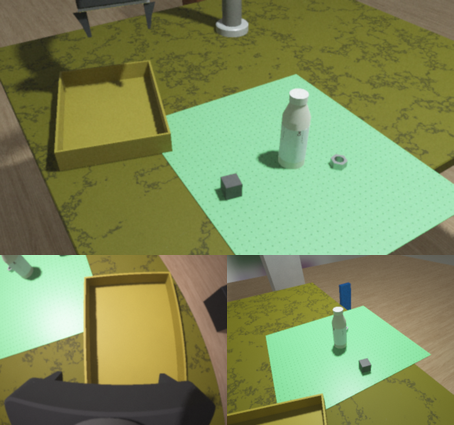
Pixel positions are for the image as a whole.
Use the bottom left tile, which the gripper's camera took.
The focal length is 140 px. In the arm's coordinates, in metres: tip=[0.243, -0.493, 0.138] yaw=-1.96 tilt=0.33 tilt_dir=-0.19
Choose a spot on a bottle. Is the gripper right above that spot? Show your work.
Bottle: at (15, 259)
Spot straight below the gripper: (115, 369)
Gap right in the picture ≈ -0.258 m
Gap up in the picture ≈ 0.251 m
Picture right, in the arm's axes = (cos(yaw), sin(yaw)) = (cos(-1.96), sin(-1.96)) = (-0.379, -0.925)
Picture up, in the arm's axes = (-sin(yaw), cos(yaw)) = (0.925, -0.379)
Move = gap right × picture right + gap up × picture up = -0.258 × (-0.379, -0.925) + 0.251 × (0.925, -0.379) = (0.330, 0.144) m
Goal = tip + move = (0.243, -0.493) + (0.330, 0.144) = (0.573, -0.349) m
Distance to move = √(0.330² + 0.144²) = 0.360 m
Lined up (within 0.02 m)? 0.360 ≥ 0.02, so no
